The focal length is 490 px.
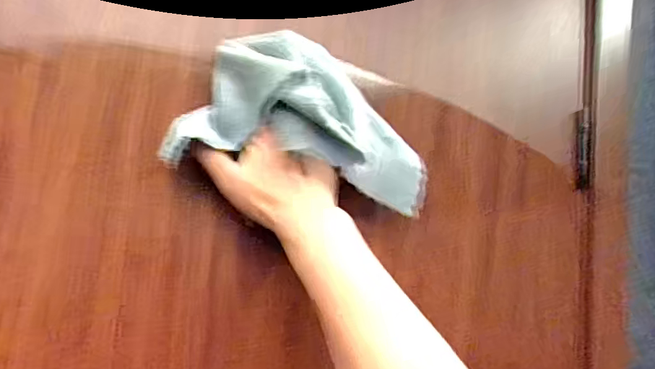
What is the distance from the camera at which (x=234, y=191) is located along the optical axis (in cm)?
40.5

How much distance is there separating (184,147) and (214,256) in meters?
0.104

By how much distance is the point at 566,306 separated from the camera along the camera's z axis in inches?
22.49

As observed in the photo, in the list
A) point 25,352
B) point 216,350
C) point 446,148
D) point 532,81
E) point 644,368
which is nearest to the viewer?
point 25,352

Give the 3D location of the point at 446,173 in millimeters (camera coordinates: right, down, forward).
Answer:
(132, -12, 540)

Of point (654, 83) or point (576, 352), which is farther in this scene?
point (654, 83)

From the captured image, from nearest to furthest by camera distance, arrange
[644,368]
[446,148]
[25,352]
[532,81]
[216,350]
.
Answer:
1. [25,352]
2. [216,350]
3. [446,148]
4. [532,81]
5. [644,368]

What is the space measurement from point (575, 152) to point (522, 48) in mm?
146

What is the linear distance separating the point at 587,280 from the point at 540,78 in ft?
0.841

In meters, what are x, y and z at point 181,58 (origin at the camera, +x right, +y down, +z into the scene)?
(-0.132, -0.113, 0.437)

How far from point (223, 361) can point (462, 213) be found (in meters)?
0.295

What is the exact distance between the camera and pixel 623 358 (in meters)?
0.586

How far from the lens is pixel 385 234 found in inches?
19.39

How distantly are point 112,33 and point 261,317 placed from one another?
0.919ft

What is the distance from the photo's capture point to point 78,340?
38.0 cm

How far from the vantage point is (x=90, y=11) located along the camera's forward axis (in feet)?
1.353

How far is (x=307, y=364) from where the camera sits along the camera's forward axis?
443mm

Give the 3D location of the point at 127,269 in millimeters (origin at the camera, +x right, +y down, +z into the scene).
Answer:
(-164, 70, 400)

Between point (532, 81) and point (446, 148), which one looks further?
point (532, 81)

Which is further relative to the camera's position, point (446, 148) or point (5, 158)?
point (446, 148)

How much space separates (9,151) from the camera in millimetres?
377

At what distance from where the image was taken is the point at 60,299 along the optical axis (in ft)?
1.242

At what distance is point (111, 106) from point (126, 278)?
5.71 inches
